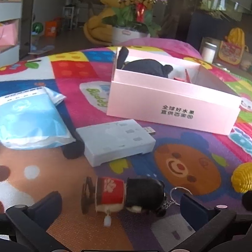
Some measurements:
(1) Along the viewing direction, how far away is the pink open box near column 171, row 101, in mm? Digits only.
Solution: 269
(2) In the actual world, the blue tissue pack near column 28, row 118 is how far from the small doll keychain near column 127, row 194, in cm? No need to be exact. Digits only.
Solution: 11
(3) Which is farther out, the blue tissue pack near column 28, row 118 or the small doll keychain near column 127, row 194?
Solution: blue tissue pack
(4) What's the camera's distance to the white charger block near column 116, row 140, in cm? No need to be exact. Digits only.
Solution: 21
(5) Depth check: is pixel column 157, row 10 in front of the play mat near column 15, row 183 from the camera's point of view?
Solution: No
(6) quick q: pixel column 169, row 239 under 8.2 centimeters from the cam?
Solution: No
